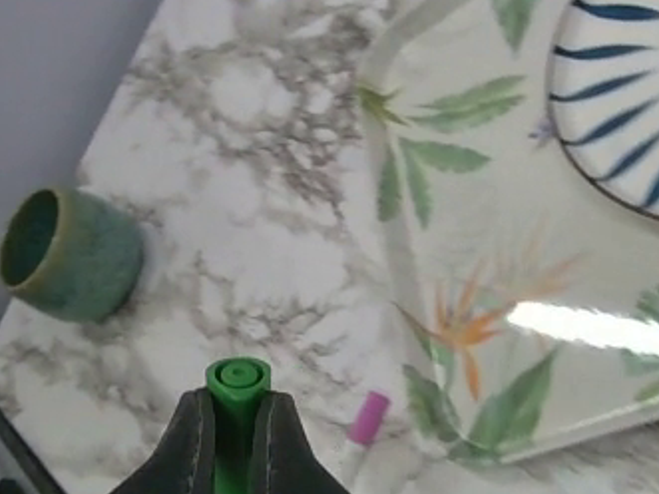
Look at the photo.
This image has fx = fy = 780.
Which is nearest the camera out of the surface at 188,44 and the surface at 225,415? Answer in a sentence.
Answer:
The surface at 225,415 is closer.
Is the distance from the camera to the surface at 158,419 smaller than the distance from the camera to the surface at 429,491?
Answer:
no
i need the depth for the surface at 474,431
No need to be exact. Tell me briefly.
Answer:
About 40 centimeters from the camera.
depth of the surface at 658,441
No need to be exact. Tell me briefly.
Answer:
Roughly 35 centimeters from the viewpoint.
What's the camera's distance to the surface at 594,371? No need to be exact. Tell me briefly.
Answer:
37 centimeters.
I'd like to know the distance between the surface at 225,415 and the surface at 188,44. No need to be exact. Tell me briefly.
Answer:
Best guess: 64 centimeters.
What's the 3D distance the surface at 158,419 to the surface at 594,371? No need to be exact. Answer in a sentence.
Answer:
The distance is about 32 centimeters.
